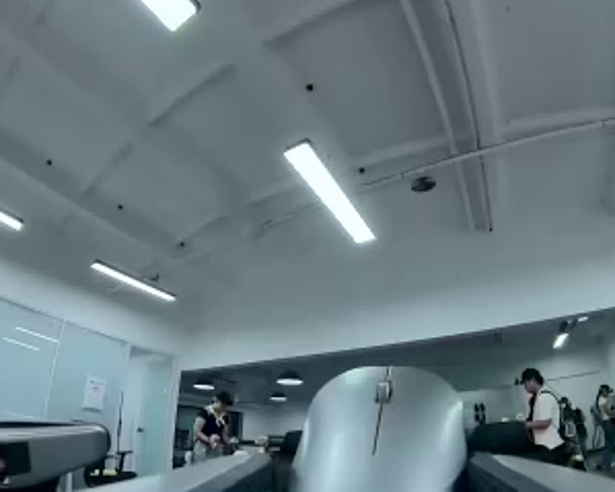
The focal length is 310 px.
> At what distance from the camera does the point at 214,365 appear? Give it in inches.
201.0 inches
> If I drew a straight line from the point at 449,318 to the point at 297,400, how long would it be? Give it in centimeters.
378.9 centimeters
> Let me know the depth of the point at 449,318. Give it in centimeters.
330.5 centimeters
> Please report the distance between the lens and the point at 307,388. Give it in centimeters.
572.8 centimeters
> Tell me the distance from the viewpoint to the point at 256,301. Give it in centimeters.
516.4 centimeters
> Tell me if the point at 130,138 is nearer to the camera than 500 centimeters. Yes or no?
yes
